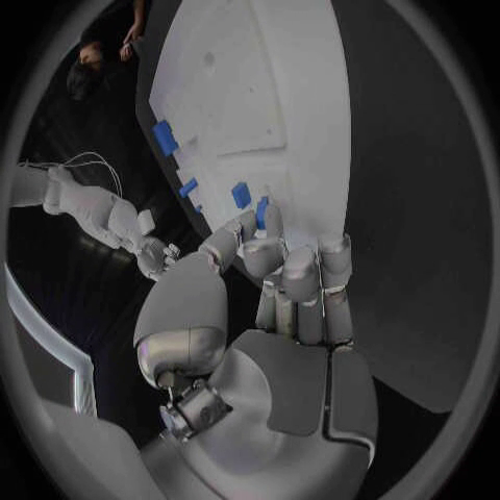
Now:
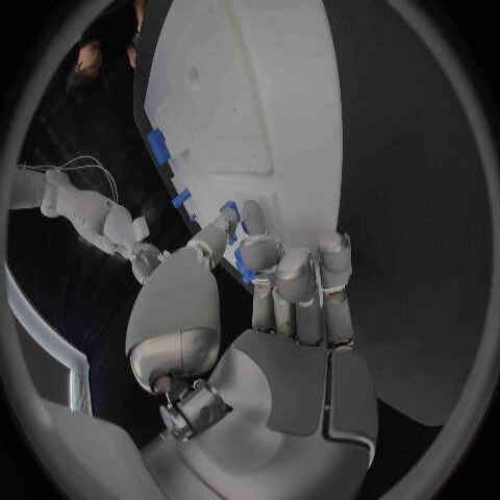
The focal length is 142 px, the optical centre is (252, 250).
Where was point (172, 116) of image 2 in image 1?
[181, 104]
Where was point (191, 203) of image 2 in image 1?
[197, 193]
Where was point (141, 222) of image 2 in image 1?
[146, 215]
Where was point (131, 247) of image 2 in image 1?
[136, 241]
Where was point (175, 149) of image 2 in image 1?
[183, 138]
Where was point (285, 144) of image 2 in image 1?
[298, 120]
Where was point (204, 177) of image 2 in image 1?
[213, 163]
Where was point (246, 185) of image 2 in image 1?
[258, 165]
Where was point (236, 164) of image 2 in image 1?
[250, 142]
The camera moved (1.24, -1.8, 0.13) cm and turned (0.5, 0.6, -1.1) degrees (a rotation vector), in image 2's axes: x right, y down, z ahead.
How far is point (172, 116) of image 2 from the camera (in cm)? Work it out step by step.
In image 1: (181, 104)
Lens distortion: too large to triangulate
Depth by eye ~ 14.7 cm
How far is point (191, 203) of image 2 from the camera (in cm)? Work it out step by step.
In image 1: (197, 193)
Lens distortion: too large to triangulate
Depth by eye ~ 29.7 cm
